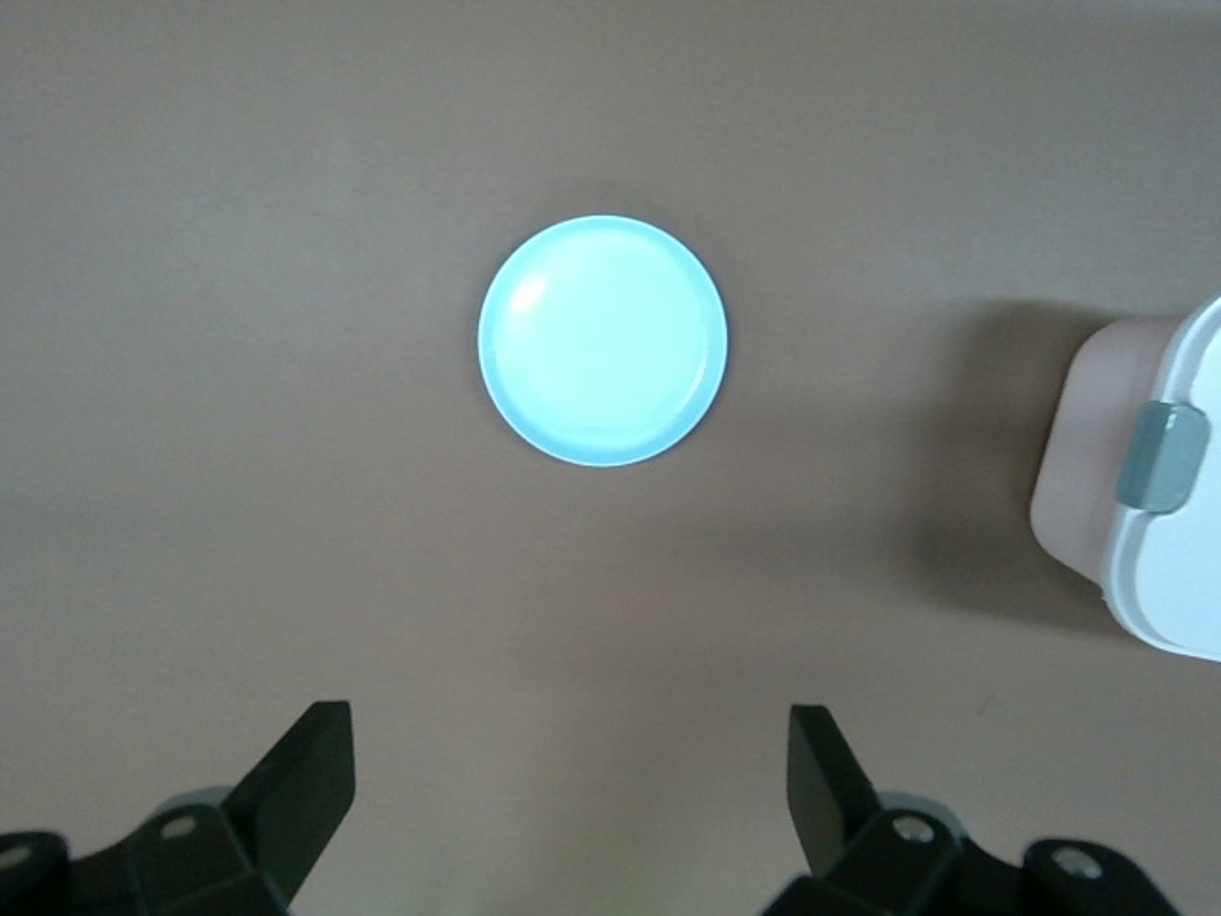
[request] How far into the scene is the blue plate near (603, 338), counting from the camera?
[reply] approx. 56.8 centimeters
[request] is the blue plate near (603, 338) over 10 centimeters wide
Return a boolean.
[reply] true
